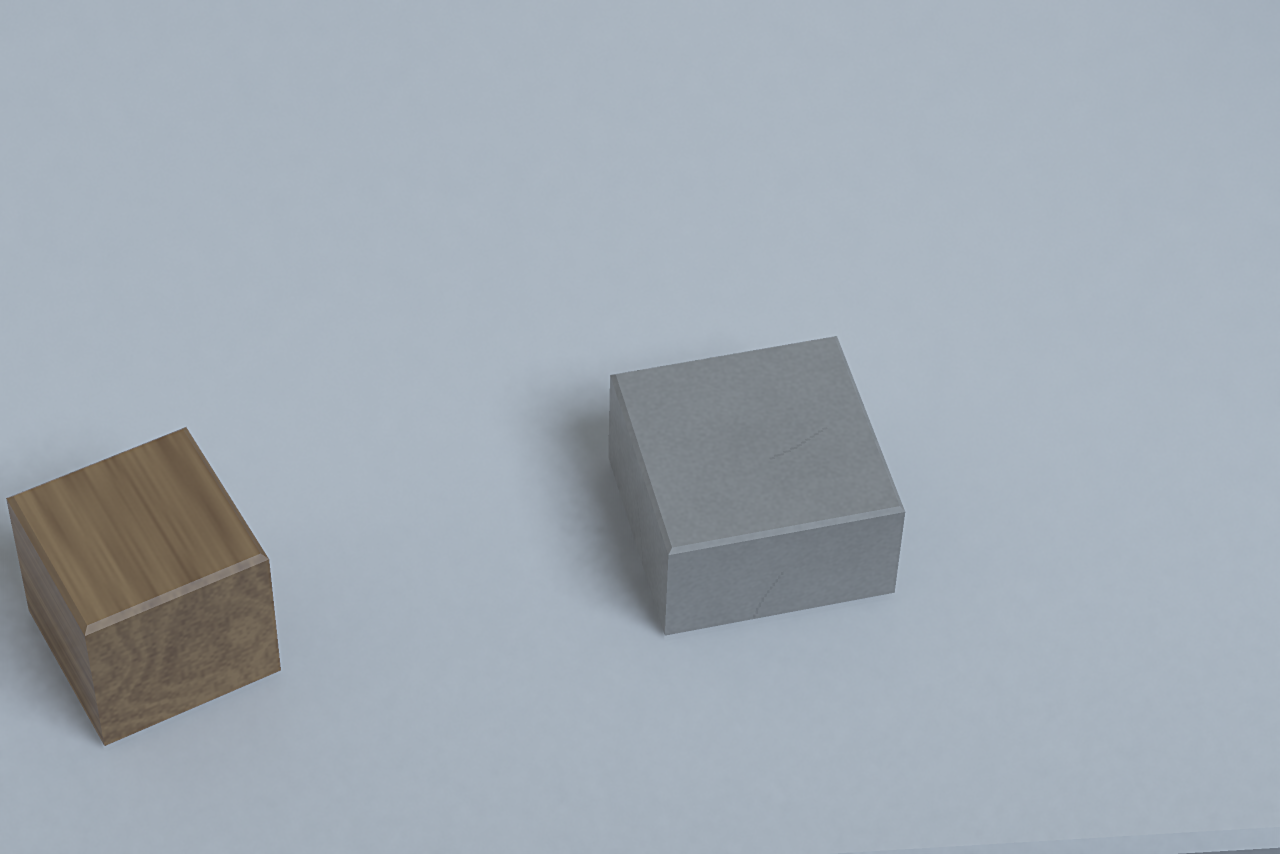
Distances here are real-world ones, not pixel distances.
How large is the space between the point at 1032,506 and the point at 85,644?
139 millimetres

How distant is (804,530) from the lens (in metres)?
0.440

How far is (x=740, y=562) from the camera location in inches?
17.39

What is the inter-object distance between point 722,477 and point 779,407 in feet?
0.050

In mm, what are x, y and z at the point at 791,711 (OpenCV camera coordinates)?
(21, 39, 443)

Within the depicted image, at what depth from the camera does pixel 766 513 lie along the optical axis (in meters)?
0.441

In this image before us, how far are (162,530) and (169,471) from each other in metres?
0.010

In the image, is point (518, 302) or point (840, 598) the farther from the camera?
point (518, 302)

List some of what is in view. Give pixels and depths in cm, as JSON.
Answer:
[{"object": "block", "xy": [753, 485], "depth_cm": 44.4}]

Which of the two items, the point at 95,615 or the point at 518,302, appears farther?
the point at 518,302

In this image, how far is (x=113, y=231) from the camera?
0.500 meters

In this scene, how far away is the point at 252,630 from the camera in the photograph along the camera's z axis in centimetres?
43.5

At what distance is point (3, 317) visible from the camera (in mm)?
488

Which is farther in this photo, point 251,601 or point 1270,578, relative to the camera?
point 1270,578

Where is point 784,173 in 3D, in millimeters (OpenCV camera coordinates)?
(23, -40, 511)

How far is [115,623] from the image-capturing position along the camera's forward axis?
41.9 centimetres

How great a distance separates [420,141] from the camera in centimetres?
51.4
